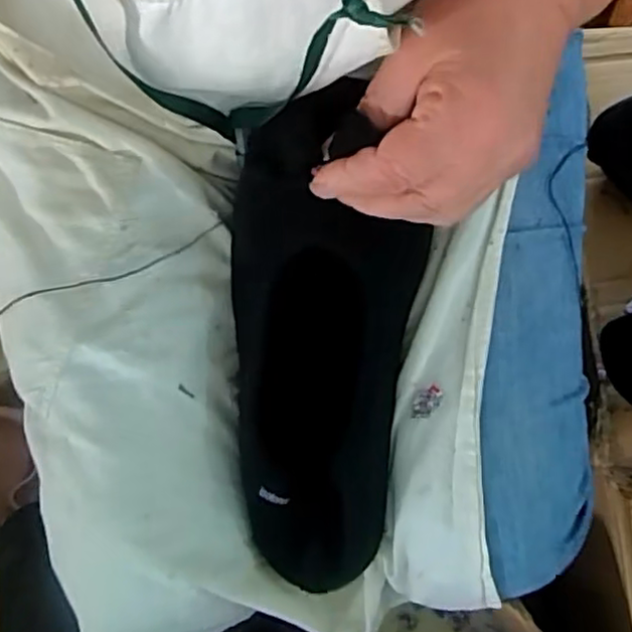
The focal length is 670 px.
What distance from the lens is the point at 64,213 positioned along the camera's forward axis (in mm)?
353

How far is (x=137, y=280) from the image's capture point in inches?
13.57

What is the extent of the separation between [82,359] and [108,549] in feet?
0.30

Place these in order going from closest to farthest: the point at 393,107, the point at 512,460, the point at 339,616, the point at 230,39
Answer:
the point at 230,39
the point at 393,107
the point at 512,460
the point at 339,616

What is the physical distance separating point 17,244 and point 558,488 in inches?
12.05

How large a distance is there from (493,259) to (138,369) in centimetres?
18.8

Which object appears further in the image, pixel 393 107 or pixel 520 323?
pixel 520 323

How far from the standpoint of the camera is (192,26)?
9.70 inches

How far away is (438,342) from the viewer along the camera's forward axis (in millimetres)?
340

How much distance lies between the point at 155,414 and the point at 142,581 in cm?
7.8

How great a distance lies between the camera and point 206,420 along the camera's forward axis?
0.34 meters

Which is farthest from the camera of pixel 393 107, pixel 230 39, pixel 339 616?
pixel 339 616

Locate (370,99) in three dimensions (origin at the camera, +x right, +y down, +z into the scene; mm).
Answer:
(24, -94, 292)

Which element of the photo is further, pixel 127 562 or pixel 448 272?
pixel 448 272

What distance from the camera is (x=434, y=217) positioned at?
296 millimetres

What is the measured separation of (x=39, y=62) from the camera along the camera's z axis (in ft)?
1.13

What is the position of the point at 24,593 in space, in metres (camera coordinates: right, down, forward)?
(-0.256, 0.243, 0.590)

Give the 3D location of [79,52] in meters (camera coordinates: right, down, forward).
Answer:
(-0.110, -0.122, 0.312)

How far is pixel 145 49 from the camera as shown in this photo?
0.26 m

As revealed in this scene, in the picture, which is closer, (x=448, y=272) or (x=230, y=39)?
(x=230, y=39)

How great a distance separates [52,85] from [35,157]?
4.0cm

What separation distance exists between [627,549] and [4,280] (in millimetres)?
454

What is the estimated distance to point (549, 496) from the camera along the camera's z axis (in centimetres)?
32.8
